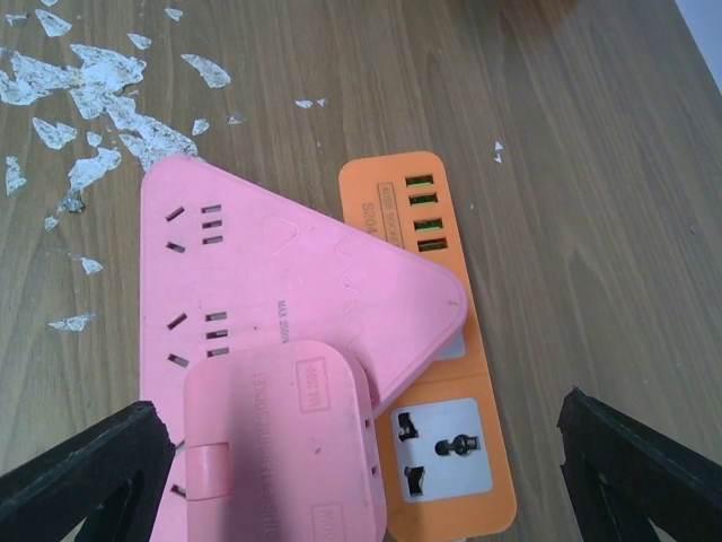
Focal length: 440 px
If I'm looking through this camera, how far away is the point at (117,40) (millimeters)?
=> 220
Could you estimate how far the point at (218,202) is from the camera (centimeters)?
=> 16.7
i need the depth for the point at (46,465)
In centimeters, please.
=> 6.4
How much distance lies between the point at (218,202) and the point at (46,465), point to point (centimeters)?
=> 11.7
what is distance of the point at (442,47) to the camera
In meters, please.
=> 0.293
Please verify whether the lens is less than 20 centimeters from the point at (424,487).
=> Yes.
